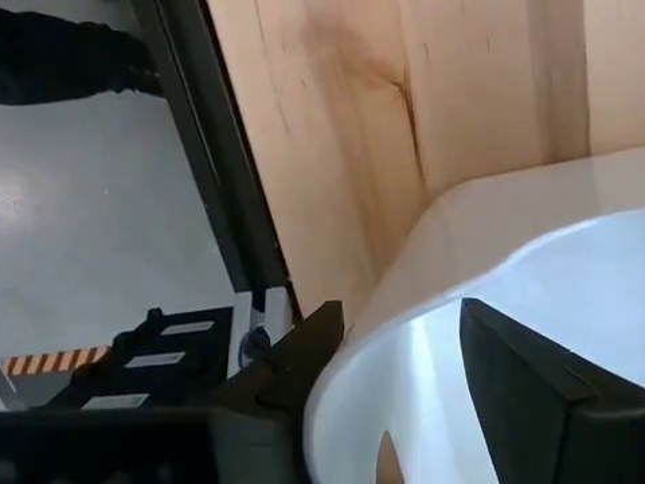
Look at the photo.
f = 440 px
Next: the spot at pixel [325, 331] or the spot at pixel [210, 116], which is closer to the camera? Tell me briefly.

The spot at pixel [325, 331] is nearer the lens.

Distance between the spot at pixel [570, 258] and the spot at pixel [325, 331] please
(Unit: centimetres) No need to be exact. Tell me briefly.

Somewhere around 8 cm.

What's the distance to the spot at pixel [570, 258] from the camera position in centimetres? No need to be exact. Tell me briefly.

It's roughly 12 cm from the lens.

How far is the spot at pixel [601, 287] from me, looking through this camera in centimetres? No need to be exact. Tell me briefly.

About 12 cm from the camera.

How far are the spot at pixel [300, 273] and the spot at pixel [303, 360] from each other in centimetres? No need to be exact. Tell me briefly.

Looks like 8 cm.

From the camera, how far is the spot at pixel [488, 23] in centimetres? No need to be exact. Tell me briefly.

About 11 cm from the camera.

Find the distance between the spot at pixel [303, 360] and the camera. (Unit: centimetres) No need to be exact. Tell me briefly.

7 cm.

